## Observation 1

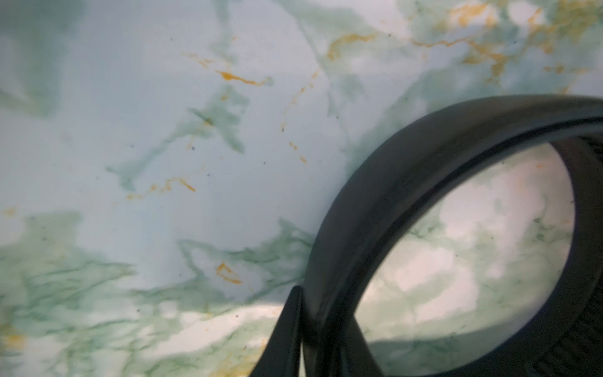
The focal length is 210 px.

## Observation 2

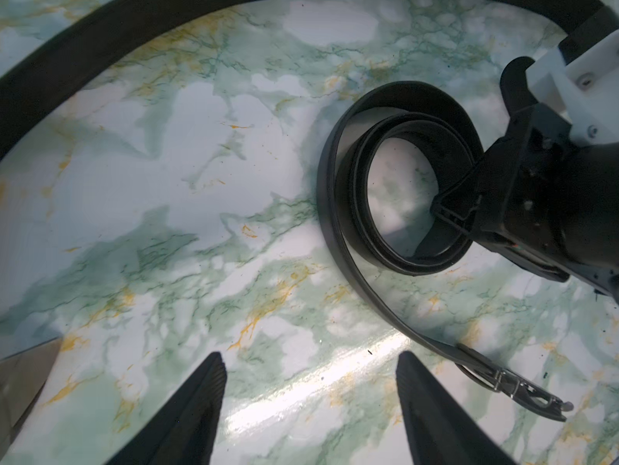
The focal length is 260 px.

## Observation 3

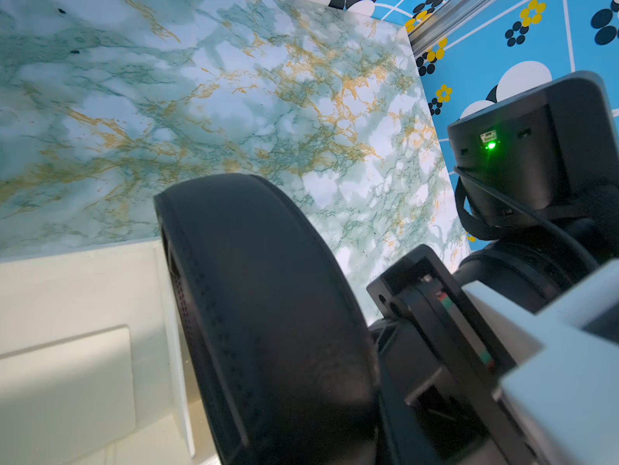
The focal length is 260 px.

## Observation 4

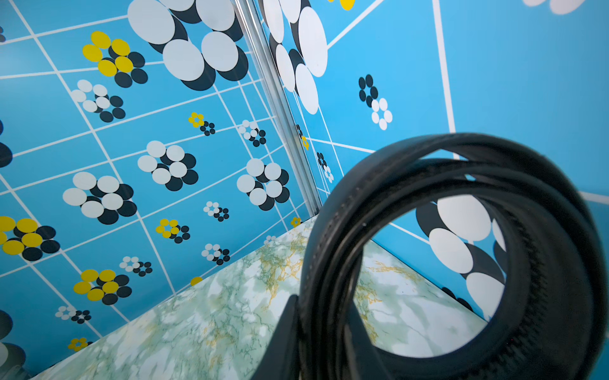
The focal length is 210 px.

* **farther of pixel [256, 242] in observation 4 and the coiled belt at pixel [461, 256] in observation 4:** pixel [256, 242] in observation 4
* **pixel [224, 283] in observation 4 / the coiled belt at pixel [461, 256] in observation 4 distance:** 0.446 m
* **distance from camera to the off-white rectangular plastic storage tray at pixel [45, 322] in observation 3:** 0.171 m
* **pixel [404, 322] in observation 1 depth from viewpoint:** 0.111 m
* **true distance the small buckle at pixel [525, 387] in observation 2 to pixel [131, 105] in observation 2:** 0.352 m
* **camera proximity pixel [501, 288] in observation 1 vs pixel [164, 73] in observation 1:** pixel [164, 73] in observation 1
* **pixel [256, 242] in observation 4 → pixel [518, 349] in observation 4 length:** 0.582 m
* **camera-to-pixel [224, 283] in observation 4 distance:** 0.467 m
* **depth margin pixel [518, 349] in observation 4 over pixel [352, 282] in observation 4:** 0.033 m
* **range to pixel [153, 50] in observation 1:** 0.063 m
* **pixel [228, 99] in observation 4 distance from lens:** 0.517 m
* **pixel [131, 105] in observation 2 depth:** 0.166 m
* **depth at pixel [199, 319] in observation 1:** 0.091 m
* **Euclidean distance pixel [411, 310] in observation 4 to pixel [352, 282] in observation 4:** 0.276 m
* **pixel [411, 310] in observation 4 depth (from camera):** 0.287 m
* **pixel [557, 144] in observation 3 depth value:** 0.114 m
